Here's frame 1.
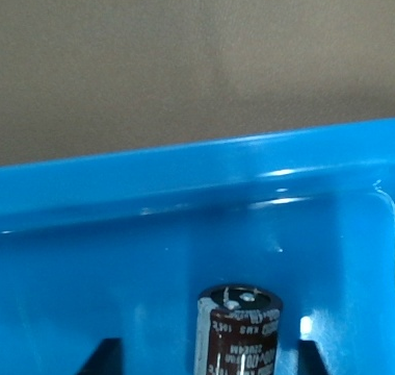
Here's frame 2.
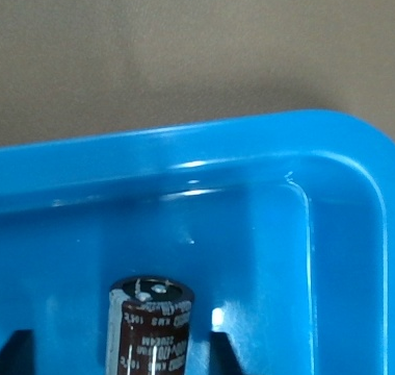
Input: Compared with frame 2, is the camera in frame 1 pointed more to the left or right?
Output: Left.
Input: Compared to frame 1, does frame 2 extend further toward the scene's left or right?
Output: Right.
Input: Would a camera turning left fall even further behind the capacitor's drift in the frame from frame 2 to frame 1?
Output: Yes.
